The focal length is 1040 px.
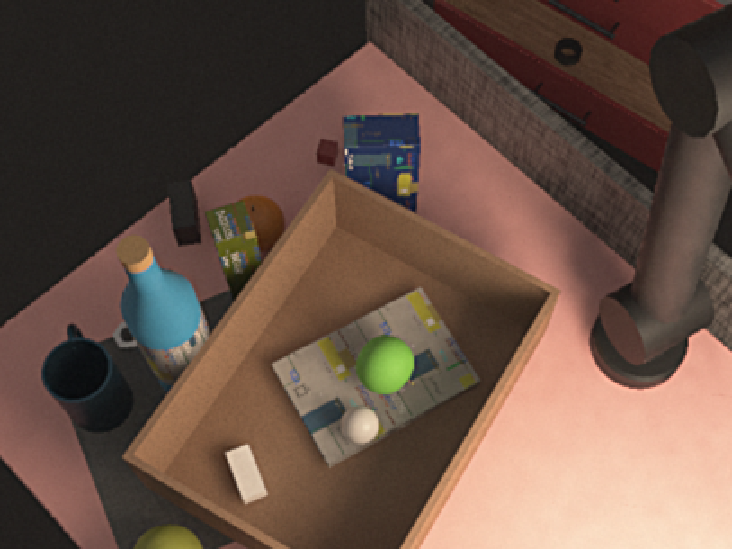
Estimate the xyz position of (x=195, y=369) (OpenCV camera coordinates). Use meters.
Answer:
(-0.181, 0.101, 1.112)

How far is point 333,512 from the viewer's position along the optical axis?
1.158 meters

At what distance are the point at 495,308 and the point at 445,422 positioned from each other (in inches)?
6.10

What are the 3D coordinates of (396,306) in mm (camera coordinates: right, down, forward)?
(37, 39, 1248)

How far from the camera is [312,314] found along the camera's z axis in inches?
49.79

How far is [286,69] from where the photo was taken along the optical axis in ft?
7.264

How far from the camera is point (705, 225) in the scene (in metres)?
0.967

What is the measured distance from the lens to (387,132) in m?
1.177

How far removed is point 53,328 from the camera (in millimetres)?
1266

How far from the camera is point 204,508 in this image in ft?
3.461

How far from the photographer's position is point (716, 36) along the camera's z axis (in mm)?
798
